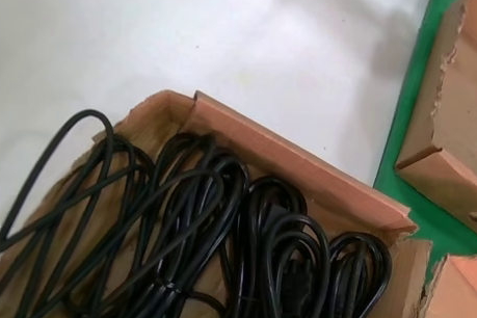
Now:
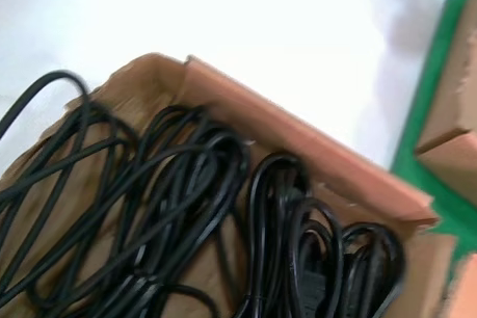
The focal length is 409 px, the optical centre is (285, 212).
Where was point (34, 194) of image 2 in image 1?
[67, 217]
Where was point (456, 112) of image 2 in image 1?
[430, 132]
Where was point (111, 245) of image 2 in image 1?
[133, 258]
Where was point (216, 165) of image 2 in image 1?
[223, 187]
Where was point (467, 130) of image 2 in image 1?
[439, 148]
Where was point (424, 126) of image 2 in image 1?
[403, 143]
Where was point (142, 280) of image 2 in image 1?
[163, 287]
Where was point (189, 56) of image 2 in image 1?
[197, 92]
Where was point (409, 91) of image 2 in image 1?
[390, 112]
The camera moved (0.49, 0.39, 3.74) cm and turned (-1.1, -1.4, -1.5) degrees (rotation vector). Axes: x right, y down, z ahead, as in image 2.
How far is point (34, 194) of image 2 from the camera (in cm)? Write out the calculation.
Match in image 1: (67, 217)
Lens distortion: small
With the camera's turn undone = (67, 217) rotated by (1.1, 1.4, 1.5) degrees = (80, 204)
Parallax in x = 80 − 34 = 46 px
Pixels from centre = 80 − 285 = -205 px
Depth = (focal length × move right − pixels from centre × move ahead) / parallax = (409 × 0.49 − (-205) × 3.74) / 46 = (200.41 − (-766.7)) / 46 = 967.11 / 46 = 21.0 cm
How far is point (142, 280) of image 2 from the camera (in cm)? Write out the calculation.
Match in image 1: (163, 287)
Lens distortion: small
With the camera's turn undone = (163, 287) rotated by (1.1, 1.4, 1.5) degrees = (172, 275)
Parallax in x = 172 − 142 = 30 px
Pixels from centre = 172 − 285 = -113 px
Depth = (focal length × move right − pixels from centre × move ahead) / parallax = (409 × 0.49 − (-113) × 3.74) / 30 = (200.41 − (-422.62)) / 30 = 623.03 / 30 = 20.8 cm
